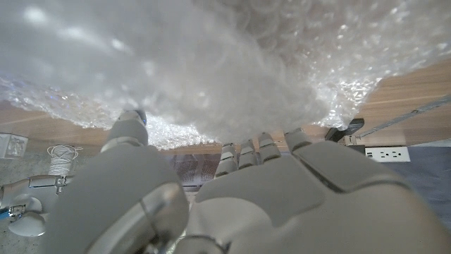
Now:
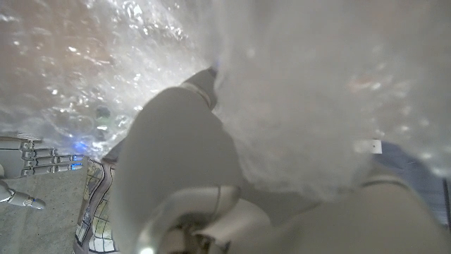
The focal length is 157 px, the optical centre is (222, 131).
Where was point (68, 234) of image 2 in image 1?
out of view
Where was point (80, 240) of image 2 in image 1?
out of view
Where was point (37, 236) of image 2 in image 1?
out of view
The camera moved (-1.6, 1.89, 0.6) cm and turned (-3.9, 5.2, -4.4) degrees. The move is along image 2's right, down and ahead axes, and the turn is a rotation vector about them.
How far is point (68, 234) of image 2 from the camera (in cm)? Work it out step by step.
In image 1: out of view, so can't triangulate
Estimated depth ≈ 88.9 cm
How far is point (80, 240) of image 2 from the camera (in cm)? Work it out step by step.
In image 1: out of view, so can't triangulate
Estimated depth ≈ 84.6 cm
